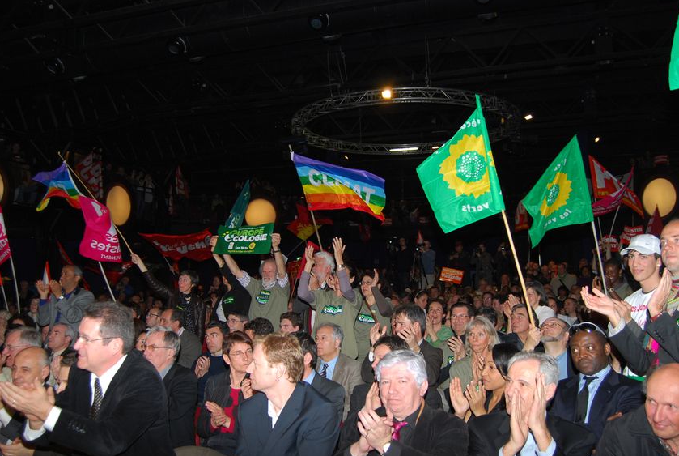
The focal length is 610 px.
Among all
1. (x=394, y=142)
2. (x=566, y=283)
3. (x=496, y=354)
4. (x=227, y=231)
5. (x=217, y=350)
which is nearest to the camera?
(x=496, y=354)

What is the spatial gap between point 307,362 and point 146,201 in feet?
49.0

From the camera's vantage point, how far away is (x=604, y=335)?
15.1ft

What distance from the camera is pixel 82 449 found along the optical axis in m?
3.07

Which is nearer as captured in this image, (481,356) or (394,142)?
(481,356)

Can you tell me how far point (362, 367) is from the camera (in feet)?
18.7

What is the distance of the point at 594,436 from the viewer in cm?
355

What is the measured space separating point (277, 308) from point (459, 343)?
114 inches

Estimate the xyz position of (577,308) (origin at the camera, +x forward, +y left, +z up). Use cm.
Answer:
(950, -370, -125)

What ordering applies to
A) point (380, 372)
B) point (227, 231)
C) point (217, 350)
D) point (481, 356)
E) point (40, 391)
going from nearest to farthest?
point (40, 391) → point (380, 372) → point (481, 356) → point (217, 350) → point (227, 231)

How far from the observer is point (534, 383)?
11.3 feet

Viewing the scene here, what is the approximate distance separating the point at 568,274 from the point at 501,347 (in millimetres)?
11949

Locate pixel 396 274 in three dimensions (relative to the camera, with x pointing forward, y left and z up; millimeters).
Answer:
(21428, -1984, -1614)

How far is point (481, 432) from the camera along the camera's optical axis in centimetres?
367

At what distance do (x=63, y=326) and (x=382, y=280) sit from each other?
13.0 meters

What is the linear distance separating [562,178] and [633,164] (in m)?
11.8

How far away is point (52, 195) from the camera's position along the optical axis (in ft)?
31.8

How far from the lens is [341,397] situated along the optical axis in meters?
4.99

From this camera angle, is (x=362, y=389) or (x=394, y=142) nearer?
(x=362, y=389)

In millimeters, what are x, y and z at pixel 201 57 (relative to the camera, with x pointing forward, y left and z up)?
(11093, 2492, 3077)

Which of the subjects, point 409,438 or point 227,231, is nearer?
point 409,438

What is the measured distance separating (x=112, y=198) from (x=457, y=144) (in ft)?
42.9

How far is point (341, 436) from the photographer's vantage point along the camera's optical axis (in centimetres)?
441
